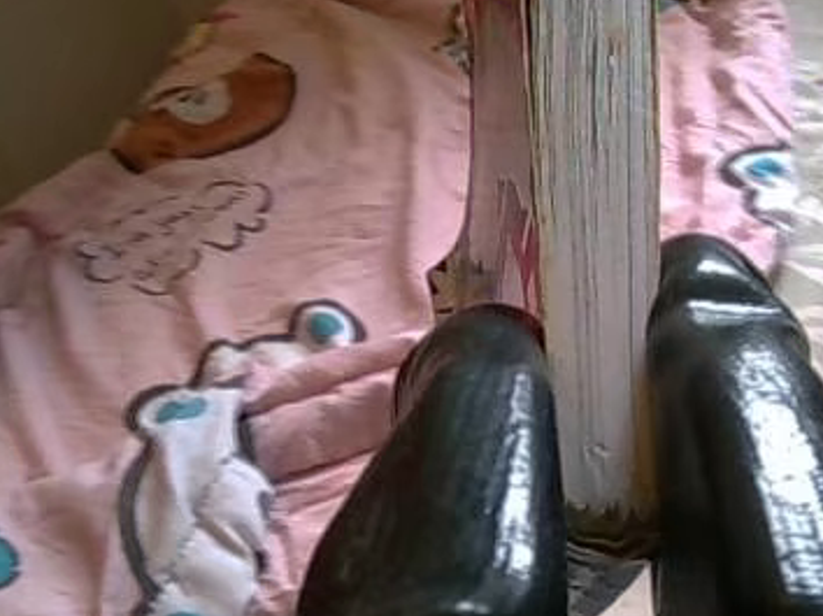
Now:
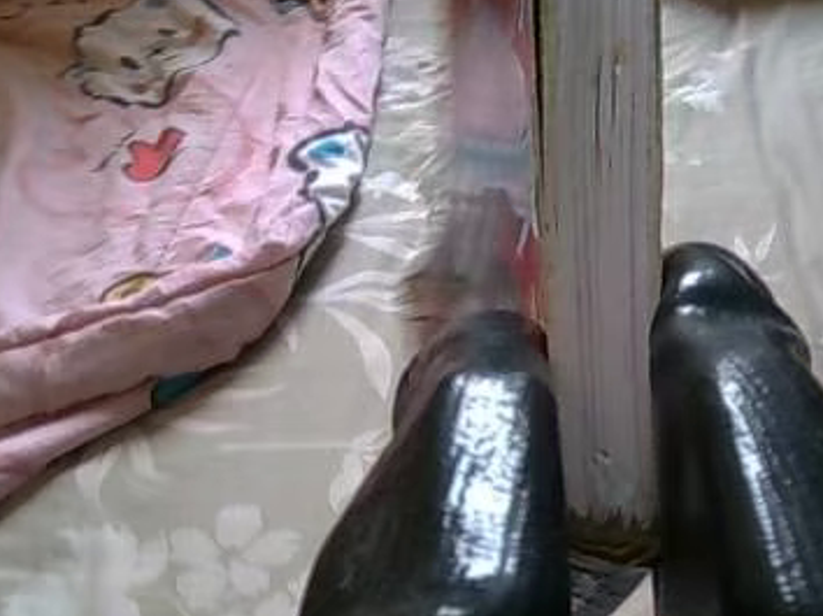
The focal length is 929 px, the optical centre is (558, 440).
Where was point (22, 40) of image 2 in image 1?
[397, 11]
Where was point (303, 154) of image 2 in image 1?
[737, 169]
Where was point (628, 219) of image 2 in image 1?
moved
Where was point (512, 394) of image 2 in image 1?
moved
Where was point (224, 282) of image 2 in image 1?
hidden
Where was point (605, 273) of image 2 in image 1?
moved
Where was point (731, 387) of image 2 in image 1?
moved
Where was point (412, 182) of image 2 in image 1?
out of view
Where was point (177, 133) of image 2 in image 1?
hidden
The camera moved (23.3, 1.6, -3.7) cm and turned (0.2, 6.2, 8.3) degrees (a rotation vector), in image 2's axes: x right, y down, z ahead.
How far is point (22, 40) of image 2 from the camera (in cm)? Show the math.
Same point in image 1: (397, 11)
Lens distortion: small
With the camera's turn undone = (397, 11) rotated by (-0.2, -6.2, -8.3) degrees = (229, 38)
Parallax in x = 229 - 22 = 207 px
Pixels from centre = 229 - 558 = -329 px
Depth = (focal length * move right - pixels from centre * move ahead) / parallax = (929 * 23.3 - (-329) * (-3.7)) / 207 = (21645.7 - 1217.3) / 207 = 20428.4 / 207 = 98.7 cm
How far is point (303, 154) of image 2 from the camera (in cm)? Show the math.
Same point in image 1: (737, 169)
Lens distortion: small
With the camera's turn undone = (737, 169) rotated by (-0.2, -6.2, -8.3) degrees = (595, 160)
Parallax in x = 595 - 303 = 292 px
Pixels from centre = 595 - 558 = 37 px
Depth = (focal length * move right - pixels from centre * move ahead) / parallax = (929 * 23.3 - 37 * (-3.7)) / 292 = (21645.7 - (-136.9)) / 292 = 21782.6 / 292 = 74.6 cm
